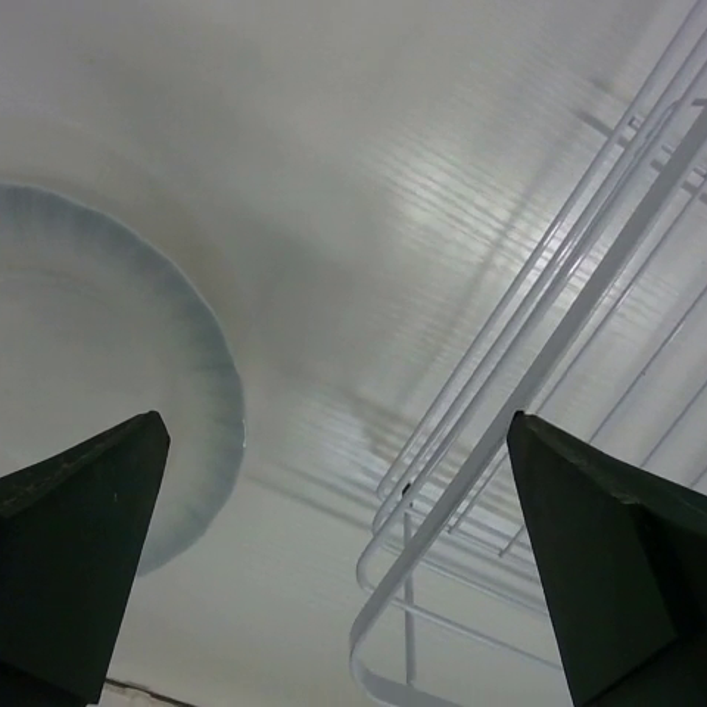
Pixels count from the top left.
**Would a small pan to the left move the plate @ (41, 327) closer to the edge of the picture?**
No

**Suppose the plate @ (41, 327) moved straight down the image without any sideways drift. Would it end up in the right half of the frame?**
No

